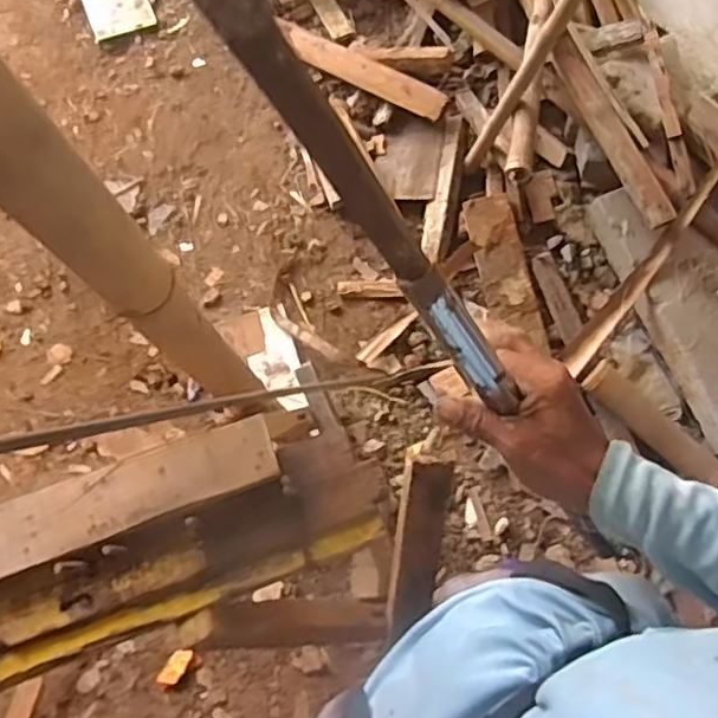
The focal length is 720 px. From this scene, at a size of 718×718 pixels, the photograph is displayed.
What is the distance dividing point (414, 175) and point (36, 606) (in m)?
1.131

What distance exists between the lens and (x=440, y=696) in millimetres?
500

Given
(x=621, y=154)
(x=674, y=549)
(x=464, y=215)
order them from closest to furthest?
(x=674, y=549)
(x=621, y=154)
(x=464, y=215)

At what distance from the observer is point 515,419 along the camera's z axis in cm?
47.0

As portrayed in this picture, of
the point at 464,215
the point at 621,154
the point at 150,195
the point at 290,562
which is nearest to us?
the point at 290,562

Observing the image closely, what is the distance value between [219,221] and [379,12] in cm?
71.4

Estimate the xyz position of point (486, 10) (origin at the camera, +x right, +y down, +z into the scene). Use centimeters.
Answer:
(30.6, -84.3, 159.6)

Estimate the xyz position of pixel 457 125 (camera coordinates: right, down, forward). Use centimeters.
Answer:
(22.9, -54.2, 158.7)

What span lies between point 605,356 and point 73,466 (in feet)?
3.565

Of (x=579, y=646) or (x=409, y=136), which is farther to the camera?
(x=409, y=136)

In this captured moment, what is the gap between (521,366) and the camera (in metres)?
0.478

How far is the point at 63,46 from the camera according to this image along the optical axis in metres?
1.872

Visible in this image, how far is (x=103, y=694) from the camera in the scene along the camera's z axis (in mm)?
1446

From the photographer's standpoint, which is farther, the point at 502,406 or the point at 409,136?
the point at 409,136

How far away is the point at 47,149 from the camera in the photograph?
455 millimetres

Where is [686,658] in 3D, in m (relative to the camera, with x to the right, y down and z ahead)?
(0.165, 0.147, 0.366)

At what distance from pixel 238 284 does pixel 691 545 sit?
1.302 metres

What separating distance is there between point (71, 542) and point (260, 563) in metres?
0.164

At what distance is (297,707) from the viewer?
1.429 metres

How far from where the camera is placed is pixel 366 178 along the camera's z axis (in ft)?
1.206

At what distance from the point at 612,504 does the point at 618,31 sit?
1368 mm

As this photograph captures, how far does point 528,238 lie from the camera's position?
153.1 centimetres

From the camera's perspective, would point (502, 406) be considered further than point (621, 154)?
No
